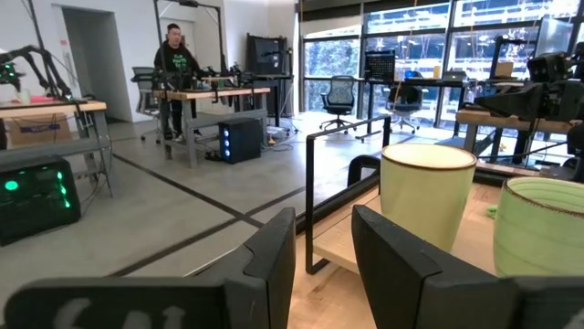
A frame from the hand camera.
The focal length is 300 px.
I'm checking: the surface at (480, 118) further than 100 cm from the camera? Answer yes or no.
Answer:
Yes
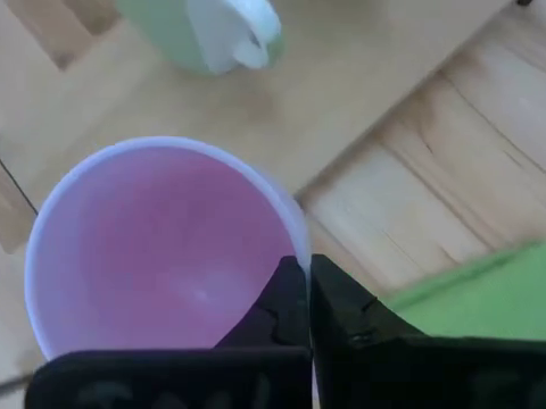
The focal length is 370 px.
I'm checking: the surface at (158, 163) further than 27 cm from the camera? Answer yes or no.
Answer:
No
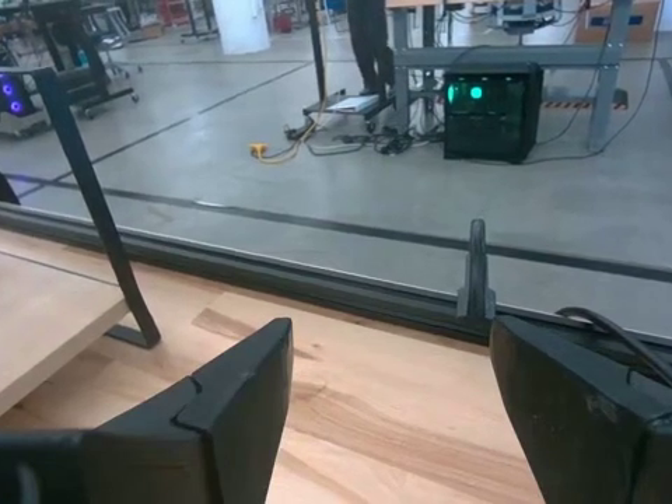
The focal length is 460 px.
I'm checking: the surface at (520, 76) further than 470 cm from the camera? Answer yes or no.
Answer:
No
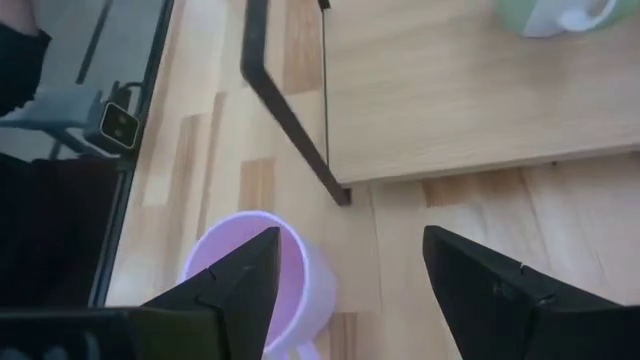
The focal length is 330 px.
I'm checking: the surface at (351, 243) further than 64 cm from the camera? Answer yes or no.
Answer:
No
